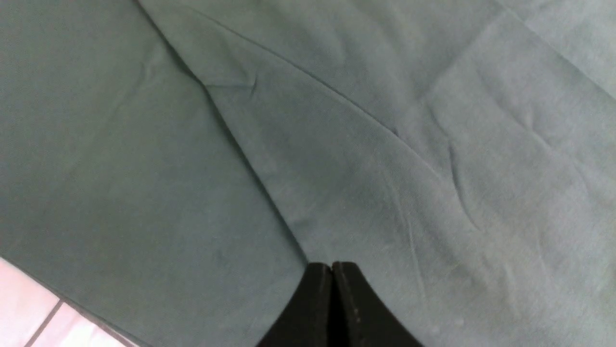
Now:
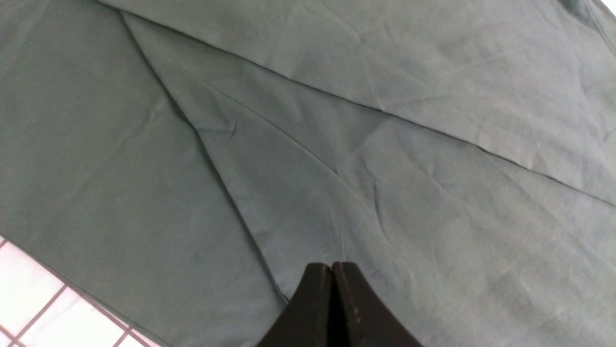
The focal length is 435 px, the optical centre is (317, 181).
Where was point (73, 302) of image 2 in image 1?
[71, 325]
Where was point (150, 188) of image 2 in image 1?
[153, 171]
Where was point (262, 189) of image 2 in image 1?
[297, 163]
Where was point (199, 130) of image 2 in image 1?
[209, 87]
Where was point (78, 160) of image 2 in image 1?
[60, 139]
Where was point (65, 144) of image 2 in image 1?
[43, 120]
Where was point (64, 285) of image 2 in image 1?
[59, 301]
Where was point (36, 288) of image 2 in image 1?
[26, 311]
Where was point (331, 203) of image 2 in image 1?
[392, 176]
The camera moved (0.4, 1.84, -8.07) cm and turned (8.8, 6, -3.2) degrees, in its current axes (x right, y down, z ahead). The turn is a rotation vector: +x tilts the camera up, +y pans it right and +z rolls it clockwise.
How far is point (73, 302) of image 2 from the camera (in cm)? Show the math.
Same point in image 1: (71, 325)
Lens distortion: small
Without the rotation = (71, 325) rotated by (-8.8, -6, 3.2) degrees = (-24, 400)
Parallax in y = 400 - 302 = 98 px
Pixels from centre = 400 - 181 = 219 px
Depth = (focal length * move down - pixels from centre * move ahead) / parallax = (435 * 1.84 - 219 * (-8.07)) / 98 = (800.4 - (-1767.33)) / 98 = 2567.73 / 98 = 26.2 cm
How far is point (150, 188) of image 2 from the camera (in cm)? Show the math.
Same point in image 1: (153, 171)
Lens distortion: small
Without the rotation = (153, 171) rotated by (-8.8, -6, 3.2) degrees = (96, 228)
Parallax in x = 96 - 150 = -54 px
Pixels from centre = 96 - 317 = -221 px
Depth = (focal length * move right - pixels from centre * move ahead) / parallax = (435 * 0.4 - (-221) * (-8.07)) / (-54) = (174 - 1783.47) / (-54) = -1609.47 / (-54) = 29.8 cm
